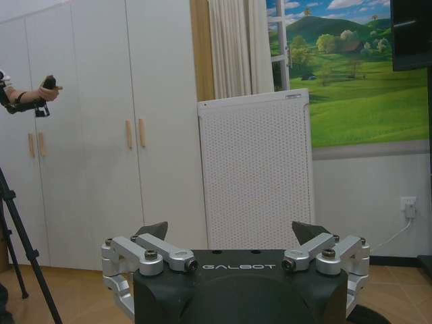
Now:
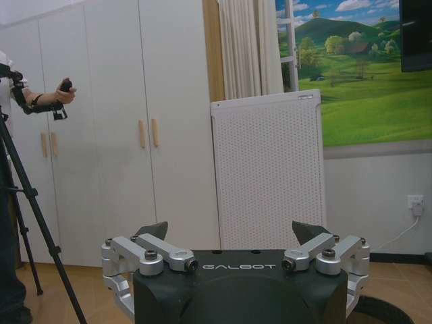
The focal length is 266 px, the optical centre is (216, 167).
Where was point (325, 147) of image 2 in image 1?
[314, 148]
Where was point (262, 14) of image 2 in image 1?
[253, 12]
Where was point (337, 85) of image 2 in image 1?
[329, 84]
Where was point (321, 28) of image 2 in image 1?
[313, 27]
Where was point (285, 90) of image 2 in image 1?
[275, 90]
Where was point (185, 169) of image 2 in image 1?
[173, 170]
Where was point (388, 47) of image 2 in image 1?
[380, 46]
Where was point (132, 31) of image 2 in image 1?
[119, 29]
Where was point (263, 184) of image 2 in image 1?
[251, 186]
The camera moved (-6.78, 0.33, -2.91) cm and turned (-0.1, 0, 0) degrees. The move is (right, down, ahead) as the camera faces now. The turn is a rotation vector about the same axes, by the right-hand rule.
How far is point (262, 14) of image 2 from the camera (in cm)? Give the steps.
Match in image 1: (253, 12)
Lens distortion: small
With the camera's turn undone = (253, 12) rotated by (0.1, 0, 0) degrees = (253, 11)
Disparity in x = 253 - 262 = -9 px, too small to triangulate
Depth by eye: about 167.2 cm
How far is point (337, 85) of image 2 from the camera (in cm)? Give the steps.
Match in image 1: (329, 84)
Lens distortion: small
With the camera's turn undone = (329, 84) rotated by (0.1, 0, 0) degrees = (329, 83)
Disparity in x = 329 - 337 = -8 px, too small to triangulate
Depth by eye: about 169.4 cm
